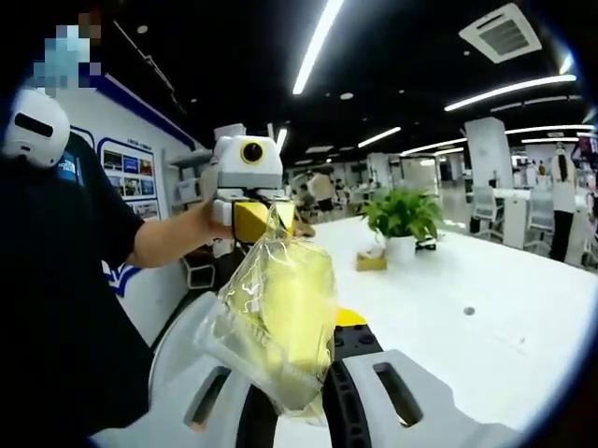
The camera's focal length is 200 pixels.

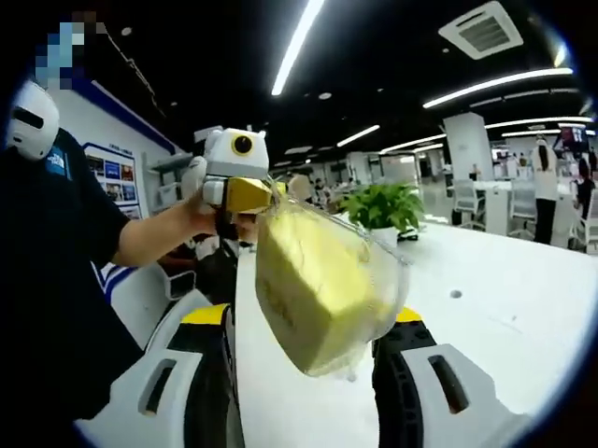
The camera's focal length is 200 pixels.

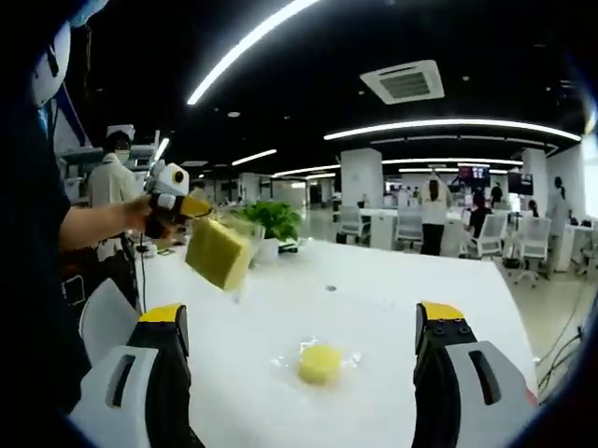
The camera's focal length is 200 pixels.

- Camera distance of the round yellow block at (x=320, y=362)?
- Approximately 28.7 centimeters.
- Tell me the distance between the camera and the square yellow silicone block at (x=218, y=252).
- Approximately 22.5 centimeters.
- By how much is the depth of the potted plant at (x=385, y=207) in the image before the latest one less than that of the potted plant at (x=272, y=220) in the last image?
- 19.4 centimeters.
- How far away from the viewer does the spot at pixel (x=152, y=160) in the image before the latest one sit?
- Approximately 223.6 centimeters.
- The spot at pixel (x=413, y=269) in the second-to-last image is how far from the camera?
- Approximately 62.3 centimeters.
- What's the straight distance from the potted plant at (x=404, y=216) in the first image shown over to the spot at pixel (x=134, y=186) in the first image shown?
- Approximately 230.5 centimeters.
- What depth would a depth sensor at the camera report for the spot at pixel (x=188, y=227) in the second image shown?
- Approximately 25.9 centimeters.
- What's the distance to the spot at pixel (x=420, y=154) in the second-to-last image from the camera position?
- Approximately 442.6 centimeters.
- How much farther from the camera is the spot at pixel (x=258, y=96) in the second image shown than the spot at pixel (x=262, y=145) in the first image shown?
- 259.1 centimeters.
